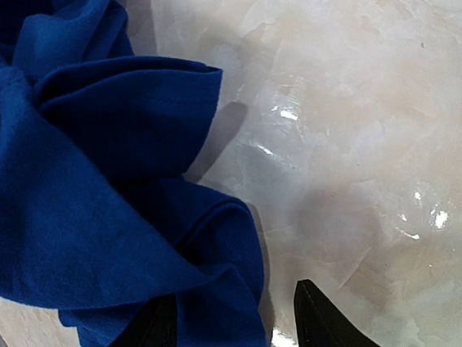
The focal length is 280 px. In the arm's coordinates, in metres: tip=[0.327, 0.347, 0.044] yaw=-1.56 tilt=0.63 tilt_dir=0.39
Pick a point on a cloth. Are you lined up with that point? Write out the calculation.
Cloth: pixel (88, 224)
Spot straight below the gripper: (232, 294)
Gap right in the picture ≈ -0.025 m
Gap up in the picture ≈ 0.030 m
Picture right, in the arm's axes = (cos(yaw), sin(yaw)) = (cos(-1.56), sin(-1.56)) = (0.011, -1.000)
Picture up, in the arm's axes = (-sin(yaw), cos(yaw)) = (1.000, 0.011)
Move = gap right × picture right + gap up × picture up = -0.025 × (0.011, -1.000) + 0.030 × (1.000, 0.011) = (0.030, 0.025) m
Goal = tip + move = (0.327, 0.347) + (0.030, 0.025) = (0.357, 0.372) m
Distance to move = √(0.030² + 0.025²) = 0.039 m
Lined up (within 0.02 m)? 0.039 ≥ 0.02, so no
